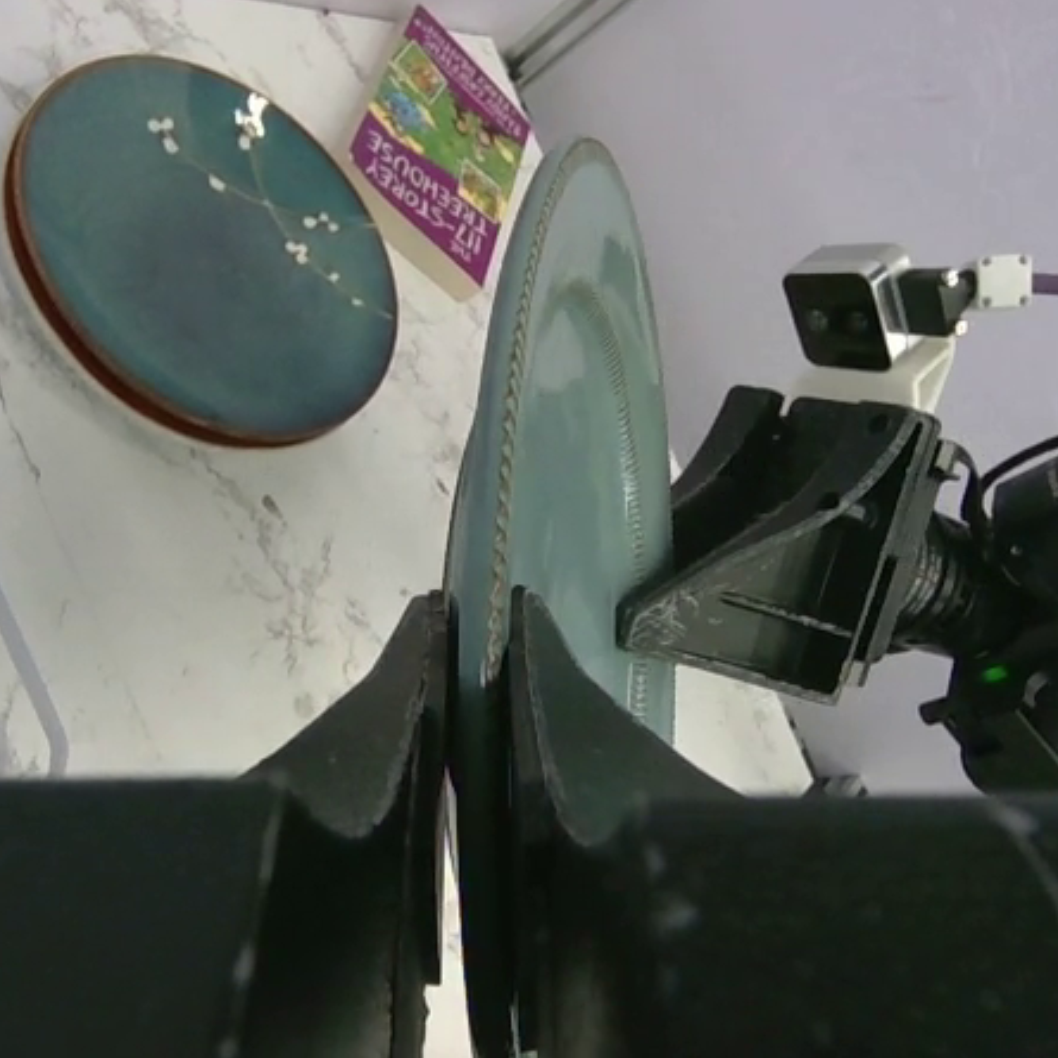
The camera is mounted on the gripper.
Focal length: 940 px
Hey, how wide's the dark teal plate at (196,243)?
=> 21.0 centimetres
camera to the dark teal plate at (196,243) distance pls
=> 48.9 centimetres
